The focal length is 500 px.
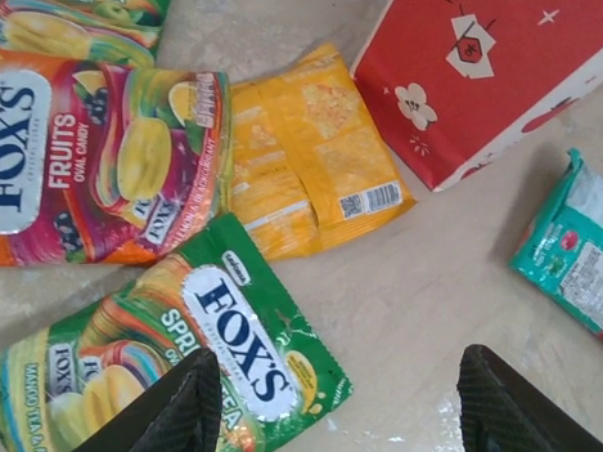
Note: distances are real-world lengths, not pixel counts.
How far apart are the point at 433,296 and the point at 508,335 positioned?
66 mm

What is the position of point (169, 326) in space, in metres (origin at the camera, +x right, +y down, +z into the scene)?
(-0.073, 0.055, 0.286)

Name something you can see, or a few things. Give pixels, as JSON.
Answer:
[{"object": "green packet", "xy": [158, 362]}]

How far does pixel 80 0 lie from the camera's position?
339 millimetres

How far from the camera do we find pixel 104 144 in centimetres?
30.9

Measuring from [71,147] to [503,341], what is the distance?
1.059ft

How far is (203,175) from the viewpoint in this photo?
0.323 metres

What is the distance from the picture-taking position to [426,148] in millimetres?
367

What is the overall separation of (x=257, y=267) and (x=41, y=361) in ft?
0.410

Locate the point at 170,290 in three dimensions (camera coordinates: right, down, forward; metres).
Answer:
(-0.074, 0.036, 0.294)

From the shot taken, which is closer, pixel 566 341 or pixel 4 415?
pixel 4 415

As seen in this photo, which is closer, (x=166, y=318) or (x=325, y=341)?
(x=166, y=318)

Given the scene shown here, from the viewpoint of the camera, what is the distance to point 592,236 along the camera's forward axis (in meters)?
0.377

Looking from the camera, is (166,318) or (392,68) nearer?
(166,318)

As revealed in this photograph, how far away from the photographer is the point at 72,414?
0.262m

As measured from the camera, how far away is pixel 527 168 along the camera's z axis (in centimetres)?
42.5

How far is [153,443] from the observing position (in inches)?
2.81

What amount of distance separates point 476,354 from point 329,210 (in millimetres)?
260
